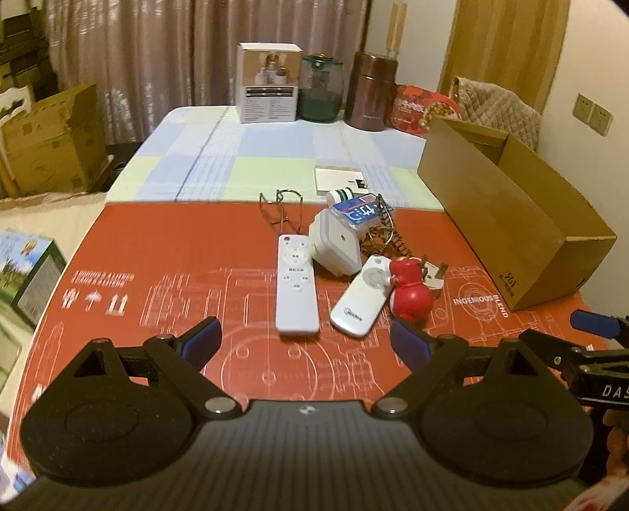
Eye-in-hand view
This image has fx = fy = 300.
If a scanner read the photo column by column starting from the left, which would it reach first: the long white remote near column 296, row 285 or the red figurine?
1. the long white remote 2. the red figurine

1. the long white remote

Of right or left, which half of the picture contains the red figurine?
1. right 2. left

1. right

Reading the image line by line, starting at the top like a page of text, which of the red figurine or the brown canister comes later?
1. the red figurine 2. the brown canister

1. the red figurine

